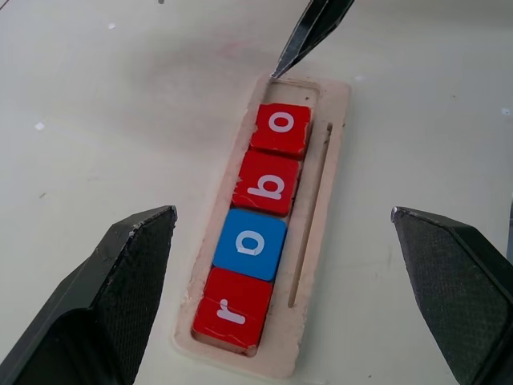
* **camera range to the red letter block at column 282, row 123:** 7 in
